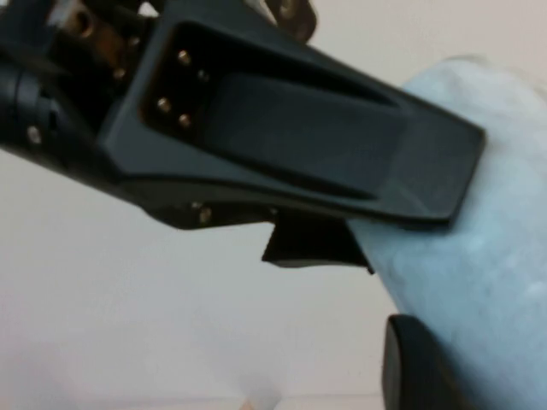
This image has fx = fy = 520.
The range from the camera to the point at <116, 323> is 101.9 centimeters.
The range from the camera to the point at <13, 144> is 18.1 centimeters.
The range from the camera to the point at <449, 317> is 10.0 centimeters.
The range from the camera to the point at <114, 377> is 110.2 centimeters.
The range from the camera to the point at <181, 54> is 12.2 centimeters.
